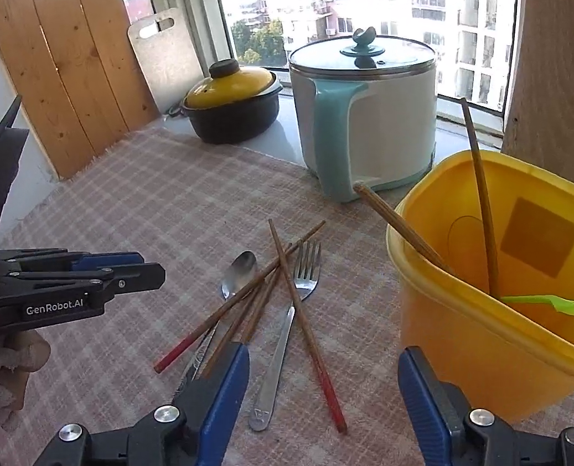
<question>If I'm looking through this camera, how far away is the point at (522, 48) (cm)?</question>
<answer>Depth: 27.1 cm.</answer>
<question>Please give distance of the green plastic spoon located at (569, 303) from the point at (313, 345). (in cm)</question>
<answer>Just about 18.8 cm.</answer>
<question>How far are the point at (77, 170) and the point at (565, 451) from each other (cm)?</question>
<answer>Estimated: 79.5 cm.</answer>
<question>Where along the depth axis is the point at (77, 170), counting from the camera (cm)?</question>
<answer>I'd estimate 62.2 cm.</answer>
